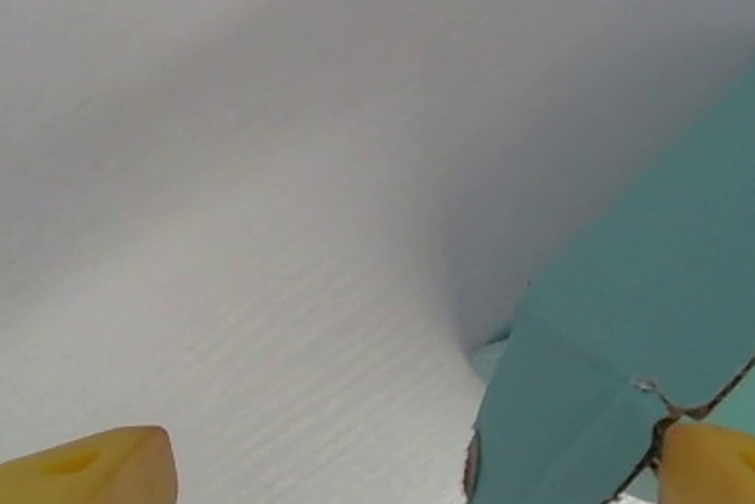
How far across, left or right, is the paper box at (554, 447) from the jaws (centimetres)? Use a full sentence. With respect to the gripper tips, the lateral displacement of the paper box at (554, 447) is 2.3 cm to the right.
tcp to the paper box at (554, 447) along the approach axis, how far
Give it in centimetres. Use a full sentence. The approach depth from the fingertips to the paper box at (554, 447) is about 1.9 cm.
